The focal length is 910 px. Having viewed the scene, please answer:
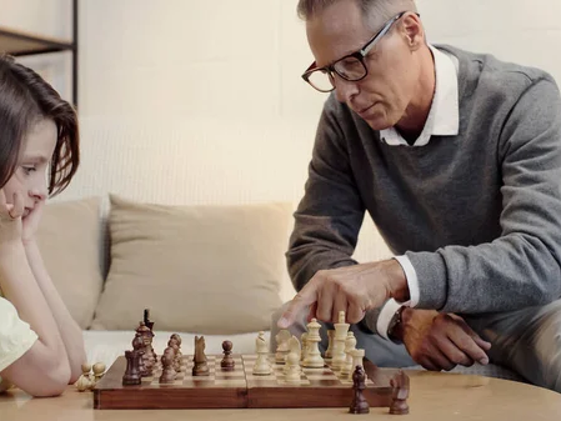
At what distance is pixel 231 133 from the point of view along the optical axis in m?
2.93

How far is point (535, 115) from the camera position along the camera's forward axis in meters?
1.90

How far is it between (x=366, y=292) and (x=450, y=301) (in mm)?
177

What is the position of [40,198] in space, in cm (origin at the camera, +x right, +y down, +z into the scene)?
(-41, -2, 154)

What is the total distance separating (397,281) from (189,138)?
143 centimetres

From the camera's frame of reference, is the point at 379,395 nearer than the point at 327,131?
Yes

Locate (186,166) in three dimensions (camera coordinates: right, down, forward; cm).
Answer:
(-29, -14, 287)

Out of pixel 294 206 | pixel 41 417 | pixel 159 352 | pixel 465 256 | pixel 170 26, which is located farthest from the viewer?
pixel 170 26

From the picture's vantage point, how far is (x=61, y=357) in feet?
4.63

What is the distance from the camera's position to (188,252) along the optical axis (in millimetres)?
2590

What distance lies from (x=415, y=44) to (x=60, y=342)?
1013 millimetres

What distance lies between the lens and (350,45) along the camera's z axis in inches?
73.8

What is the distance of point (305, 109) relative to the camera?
331 cm

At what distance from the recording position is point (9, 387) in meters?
1.48

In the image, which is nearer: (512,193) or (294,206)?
(512,193)

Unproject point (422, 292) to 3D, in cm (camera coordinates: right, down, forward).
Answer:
(25, 15, 163)

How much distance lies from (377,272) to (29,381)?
626mm

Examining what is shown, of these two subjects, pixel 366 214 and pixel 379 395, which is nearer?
pixel 379 395

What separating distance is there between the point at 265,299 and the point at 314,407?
127cm

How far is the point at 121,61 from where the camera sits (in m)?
3.62

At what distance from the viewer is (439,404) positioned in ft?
4.32

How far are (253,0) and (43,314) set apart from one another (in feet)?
7.18

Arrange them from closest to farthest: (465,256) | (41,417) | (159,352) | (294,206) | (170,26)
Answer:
(41,417) < (465,256) < (159,352) < (294,206) < (170,26)
